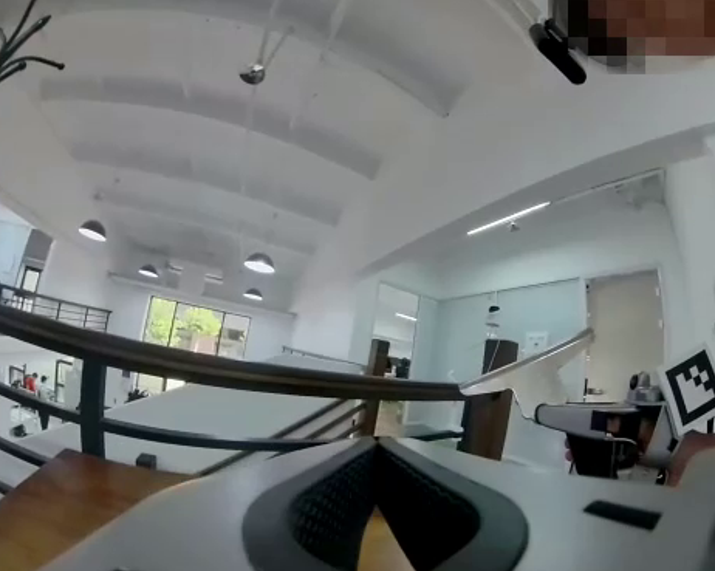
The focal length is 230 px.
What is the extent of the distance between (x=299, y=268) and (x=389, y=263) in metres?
3.87

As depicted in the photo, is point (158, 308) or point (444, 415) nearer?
point (444, 415)

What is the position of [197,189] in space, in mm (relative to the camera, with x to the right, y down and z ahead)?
(-2932, -1832, 3807)

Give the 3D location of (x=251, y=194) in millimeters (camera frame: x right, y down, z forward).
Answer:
(-1844, -1624, 3869)

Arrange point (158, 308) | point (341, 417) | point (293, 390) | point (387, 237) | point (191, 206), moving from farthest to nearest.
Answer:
1. point (158, 308)
2. point (191, 206)
3. point (387, 237)
4. point (341, 417)
5. point (293, 390)

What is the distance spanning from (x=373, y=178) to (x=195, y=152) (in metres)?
2.83

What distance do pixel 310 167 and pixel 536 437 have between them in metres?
4.84

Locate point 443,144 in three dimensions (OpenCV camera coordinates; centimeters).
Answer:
(78.8, -136.8, 201.3)

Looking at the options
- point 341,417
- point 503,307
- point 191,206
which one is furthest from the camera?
point 191,206

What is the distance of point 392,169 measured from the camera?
2845 mm

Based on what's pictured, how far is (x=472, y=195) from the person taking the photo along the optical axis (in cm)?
153.6

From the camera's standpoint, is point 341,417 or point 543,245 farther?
point 543,245

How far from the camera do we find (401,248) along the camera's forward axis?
7.380 ft

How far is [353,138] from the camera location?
9.314 ft

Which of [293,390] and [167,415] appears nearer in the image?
[293,390]

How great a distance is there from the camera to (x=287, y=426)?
190.2 cm

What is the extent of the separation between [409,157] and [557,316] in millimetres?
2642

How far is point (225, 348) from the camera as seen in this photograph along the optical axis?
5914 mm

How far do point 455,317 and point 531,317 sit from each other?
1.29 metres

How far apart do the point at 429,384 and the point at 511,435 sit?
274.0 centimetres

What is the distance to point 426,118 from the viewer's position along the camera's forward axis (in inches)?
90.70

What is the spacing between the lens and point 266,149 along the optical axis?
10.167ft

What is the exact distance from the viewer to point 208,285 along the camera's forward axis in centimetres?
576.6
